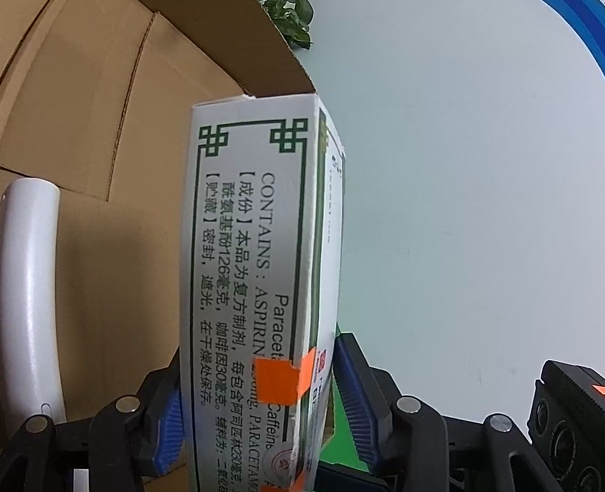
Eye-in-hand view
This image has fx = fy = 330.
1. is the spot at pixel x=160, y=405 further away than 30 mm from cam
yes
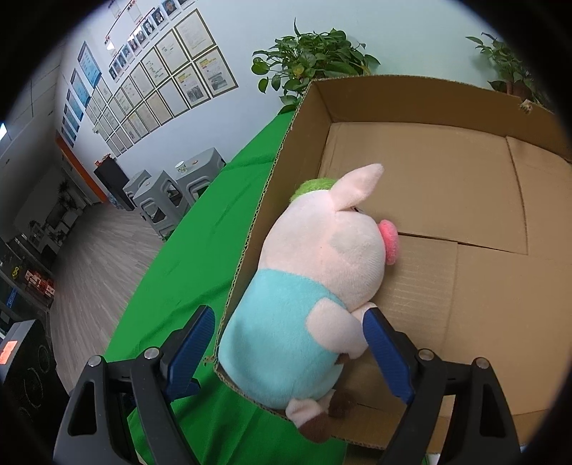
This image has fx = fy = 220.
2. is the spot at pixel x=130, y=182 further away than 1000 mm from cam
yes
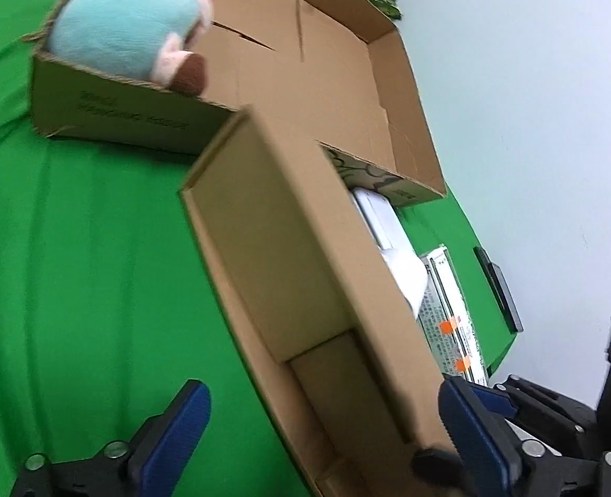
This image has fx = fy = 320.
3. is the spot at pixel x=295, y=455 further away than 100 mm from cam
yes
